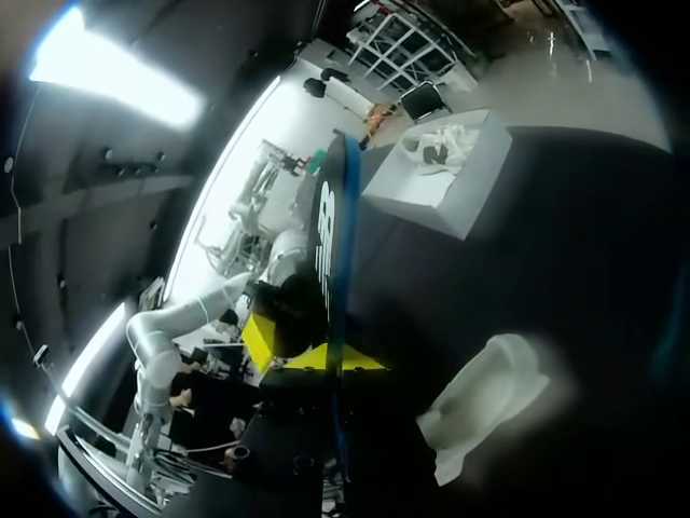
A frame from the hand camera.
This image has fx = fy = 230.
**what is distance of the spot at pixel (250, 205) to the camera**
144.1 cm or so.

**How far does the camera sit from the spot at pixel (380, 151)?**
Around 109.3 cm.

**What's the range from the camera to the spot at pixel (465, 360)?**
It's roughly 27.9 cm from the lens.

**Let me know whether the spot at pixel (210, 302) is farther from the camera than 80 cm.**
no

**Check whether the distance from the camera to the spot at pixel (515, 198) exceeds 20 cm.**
yes

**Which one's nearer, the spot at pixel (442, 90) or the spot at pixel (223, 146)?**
The spot at pixel (442, 90) is nearer the lens.

